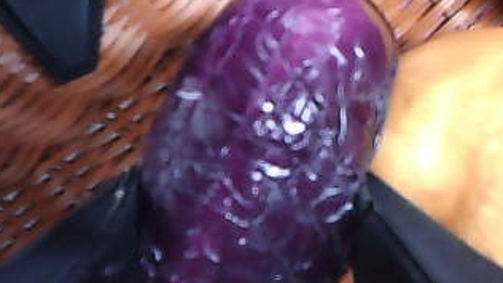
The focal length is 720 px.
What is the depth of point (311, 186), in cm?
10.2
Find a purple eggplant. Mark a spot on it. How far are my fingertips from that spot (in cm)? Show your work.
Where the fingertips would meet: pixel (243, 191), depth ≈ 13.3 cm
Purple eggplant: pixel (266, 131), depth ≈ 9.8 cm
Ahead = object depth − fingertip depth = 9.8 − 13.3 = -3.5 cm
Right of the fingertips ≈ 0.3 cm
Down from the fingertips ≈ -1.5 cm
Distance = √(ahead² + right² + down²) = √((-3.5)² + 0.3² + (-1.5)²) = 3.8 cm
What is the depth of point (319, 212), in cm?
10.6
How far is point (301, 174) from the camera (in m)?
0.101
